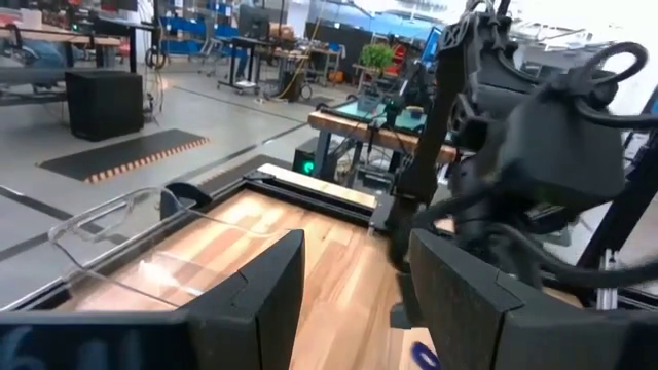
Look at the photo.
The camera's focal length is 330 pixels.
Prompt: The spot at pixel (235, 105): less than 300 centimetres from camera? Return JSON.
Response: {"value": false}

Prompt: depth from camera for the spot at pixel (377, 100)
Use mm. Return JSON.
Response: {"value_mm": 2135}

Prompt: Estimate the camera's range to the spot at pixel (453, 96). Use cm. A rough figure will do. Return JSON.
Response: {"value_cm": 52}

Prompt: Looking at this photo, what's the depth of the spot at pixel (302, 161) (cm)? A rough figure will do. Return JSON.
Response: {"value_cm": 229}

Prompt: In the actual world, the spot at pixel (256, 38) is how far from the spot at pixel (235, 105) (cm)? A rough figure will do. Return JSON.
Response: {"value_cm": 111}

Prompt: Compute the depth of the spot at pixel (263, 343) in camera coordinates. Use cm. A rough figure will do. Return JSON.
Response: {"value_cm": 6}

